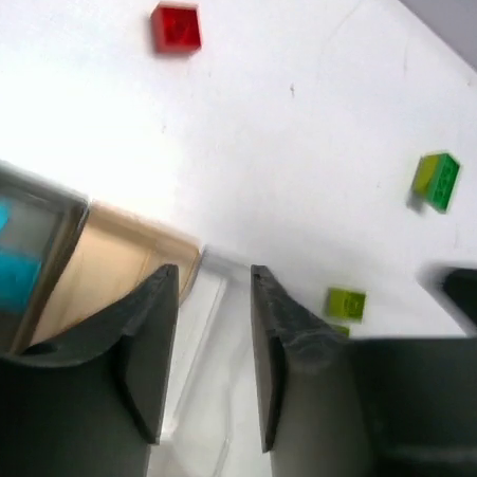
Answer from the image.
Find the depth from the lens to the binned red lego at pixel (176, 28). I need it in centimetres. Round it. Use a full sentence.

Relative to the camera, the binned red lego at pixel (176, 28) sits at a depth of 32 cm.

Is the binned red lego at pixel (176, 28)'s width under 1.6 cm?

No

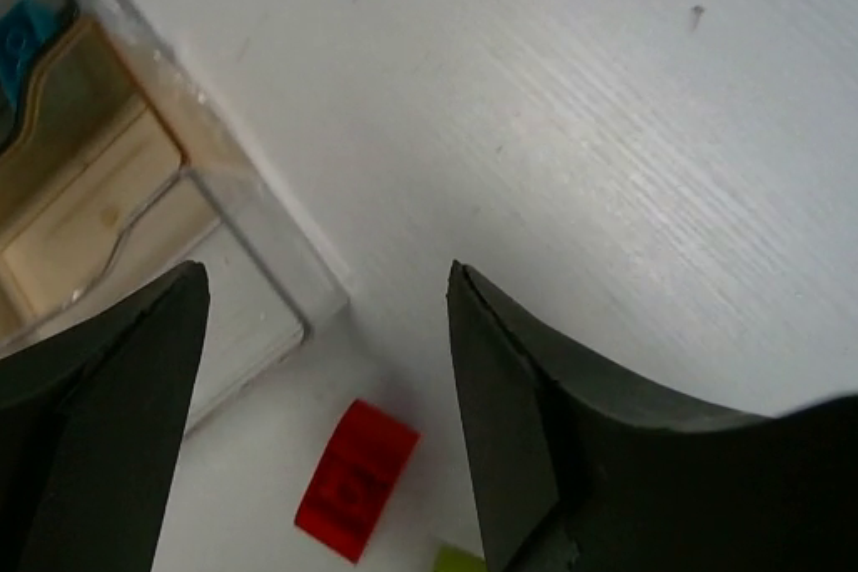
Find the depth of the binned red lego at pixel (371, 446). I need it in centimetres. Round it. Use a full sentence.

Relative to the camera, the binned red lego at pixel (371, 446) sits at a depth of 27 cm.

